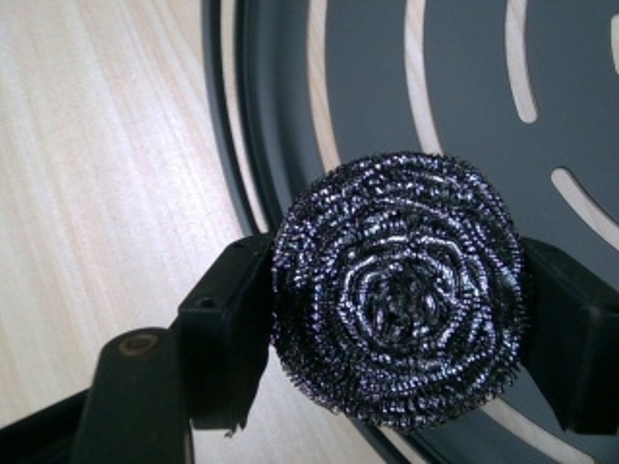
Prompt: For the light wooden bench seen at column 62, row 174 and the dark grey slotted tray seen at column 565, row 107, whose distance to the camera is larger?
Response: The light wooden bench

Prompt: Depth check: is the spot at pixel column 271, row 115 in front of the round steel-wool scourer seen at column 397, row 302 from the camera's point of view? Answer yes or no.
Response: No

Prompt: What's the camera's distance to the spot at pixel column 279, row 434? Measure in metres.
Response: Approx. 0.174 metres

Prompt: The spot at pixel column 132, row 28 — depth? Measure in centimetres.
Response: Approx. 19.0 centimetres

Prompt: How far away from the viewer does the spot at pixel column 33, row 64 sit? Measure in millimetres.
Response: Approx. 198 millimetres

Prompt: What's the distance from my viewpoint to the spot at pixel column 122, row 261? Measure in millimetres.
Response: Approx. 188 millimetres

